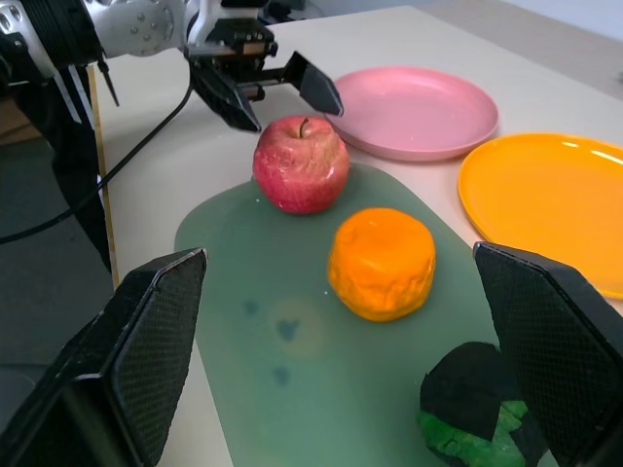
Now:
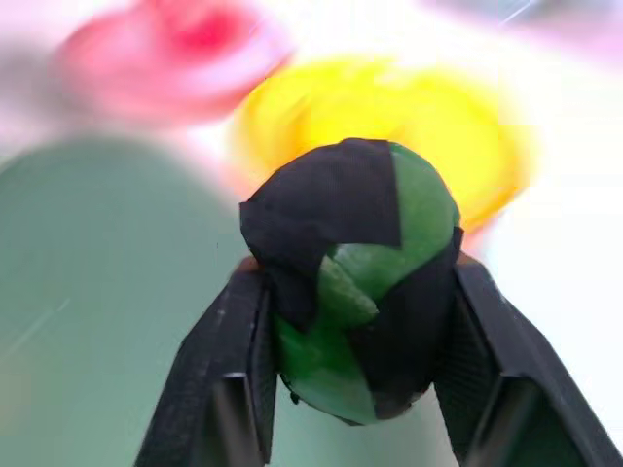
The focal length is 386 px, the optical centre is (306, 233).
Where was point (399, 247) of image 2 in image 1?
moved
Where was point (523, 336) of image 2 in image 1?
on the gripper
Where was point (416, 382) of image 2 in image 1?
on the gripper
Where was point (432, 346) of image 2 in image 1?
on the gripper
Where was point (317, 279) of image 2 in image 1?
moved
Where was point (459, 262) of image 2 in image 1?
on the gripper
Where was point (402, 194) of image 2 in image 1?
moved
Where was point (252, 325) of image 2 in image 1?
on the gripper
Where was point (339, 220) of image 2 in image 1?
moved
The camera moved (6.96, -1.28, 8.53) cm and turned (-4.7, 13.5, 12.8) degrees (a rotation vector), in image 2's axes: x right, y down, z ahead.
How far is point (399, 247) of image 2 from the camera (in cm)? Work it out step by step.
Same point in image 1: it moved, so can't triangulate
Depth ≈ 6.2 cm
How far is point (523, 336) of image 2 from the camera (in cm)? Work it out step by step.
Same point in image 1: it moves with the camera, so can't triangulate
Depth ≈ 6.1 cm
